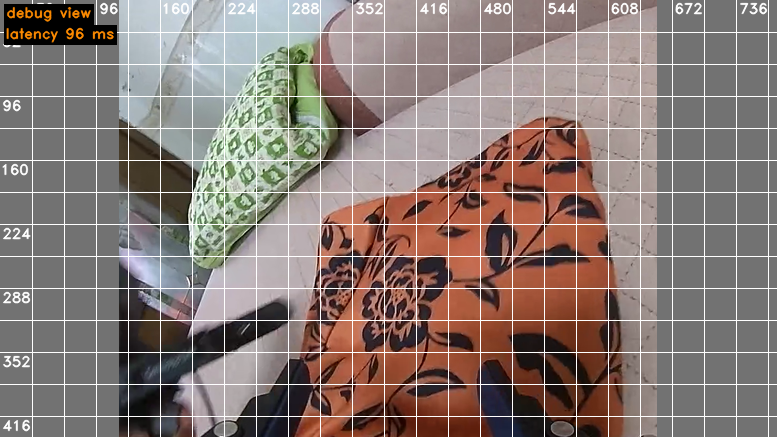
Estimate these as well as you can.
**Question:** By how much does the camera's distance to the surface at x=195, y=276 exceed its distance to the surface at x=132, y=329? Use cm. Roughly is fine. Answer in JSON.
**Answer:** {"answer_cm": 97}

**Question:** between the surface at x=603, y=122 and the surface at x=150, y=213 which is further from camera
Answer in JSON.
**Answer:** {"answer": "surface at x=150, y=213"}

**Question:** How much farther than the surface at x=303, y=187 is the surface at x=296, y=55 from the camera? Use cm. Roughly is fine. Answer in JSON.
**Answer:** {"answer_cm": 13}

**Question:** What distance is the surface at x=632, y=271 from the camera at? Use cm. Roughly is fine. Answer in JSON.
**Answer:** {"answer_cm": 16}

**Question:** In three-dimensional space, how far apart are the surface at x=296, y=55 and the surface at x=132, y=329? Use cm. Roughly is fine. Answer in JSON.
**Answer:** {"answer_cm": 82}

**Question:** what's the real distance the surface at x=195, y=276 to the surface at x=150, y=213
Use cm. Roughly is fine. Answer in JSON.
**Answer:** {"answer_cm": 32}

